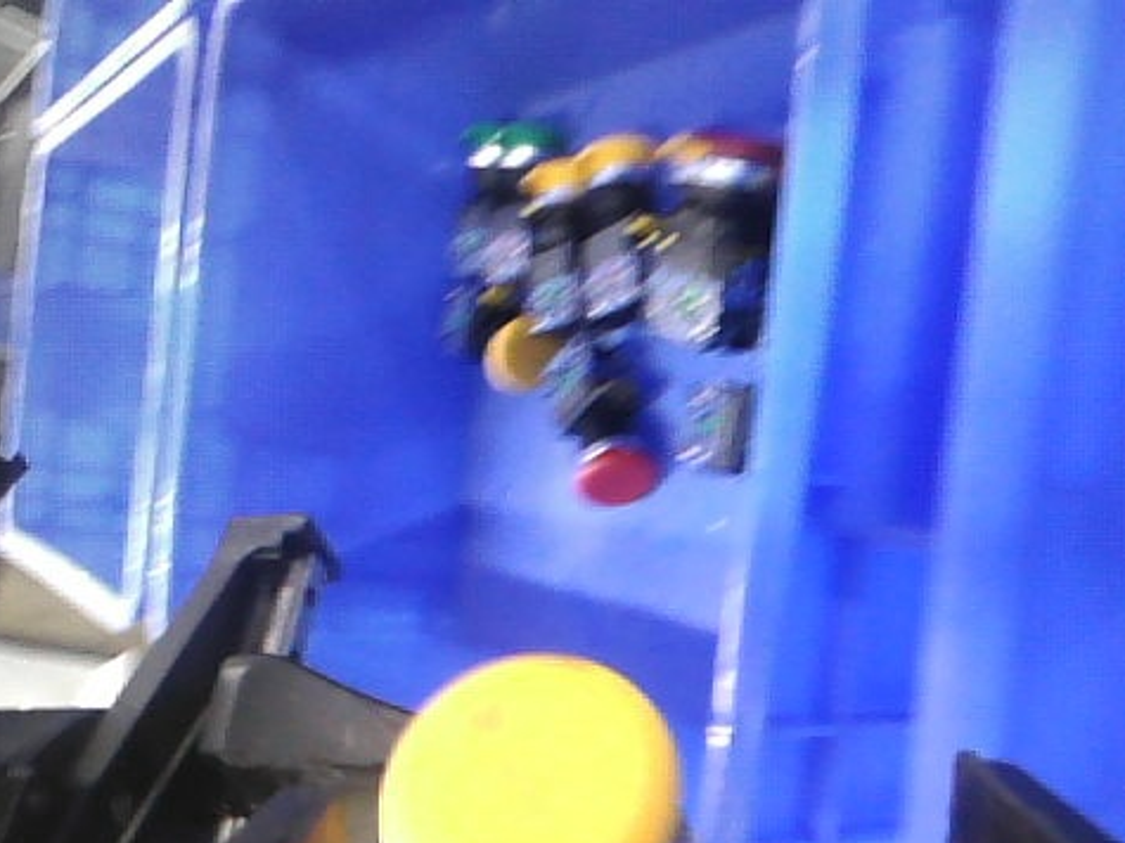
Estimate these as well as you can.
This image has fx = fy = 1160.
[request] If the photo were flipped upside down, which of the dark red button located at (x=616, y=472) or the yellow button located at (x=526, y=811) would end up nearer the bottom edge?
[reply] the dark red button
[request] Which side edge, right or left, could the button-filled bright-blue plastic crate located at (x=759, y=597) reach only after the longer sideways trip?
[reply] left
